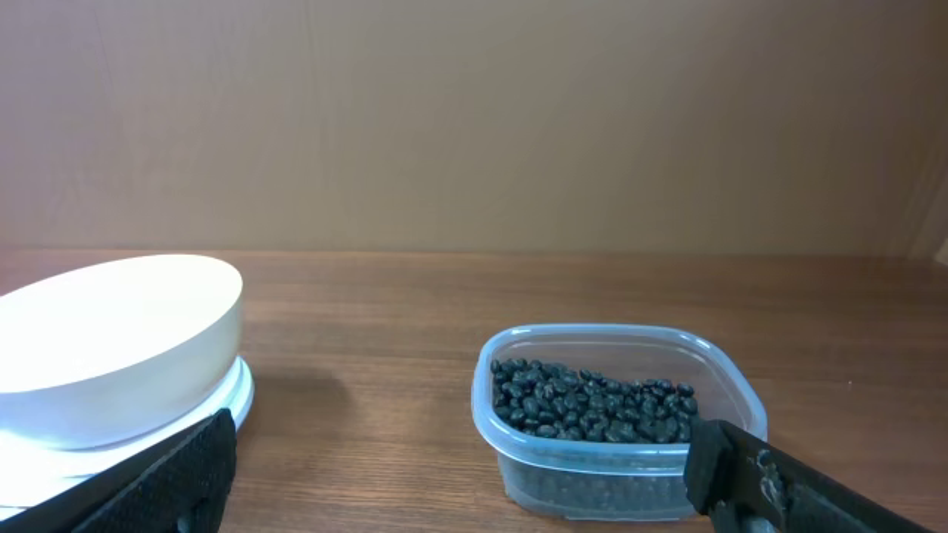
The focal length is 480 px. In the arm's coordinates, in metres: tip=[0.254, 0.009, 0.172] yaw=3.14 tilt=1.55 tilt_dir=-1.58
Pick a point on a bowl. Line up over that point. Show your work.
Bowl: pixel (120, 330)
Where the gripper would land: below the picture
Offset right in the picture ≈ -0.278 m
Offset up in the picture ≈ 0.247 m
Picture right, in the arm's axes = (cos(yaw), sin(yaw)) = (cos(3.14), sin(3.14)) = (-1.000, 0.002)
Picture up, in the arm's axes = (-sin(yaw), cos(yaw)) = (-0.002, -1.000)
Move = offset right × picture right + offset up × picture up = -0.278 × (-1.000, 0.002) + 0.247 × (-0.002, -1.000) = (0.278, -0.248) m
Goal = tip + move = (0.254, 0.009) + (0.278, -0.248) = (0.532, -0.239) m
Distance to move = √(0.278² + (-0.248)²) = 0.373 m
Lined up before the move (within 0.02 m)? 0.373 ≥ 0.02, so no
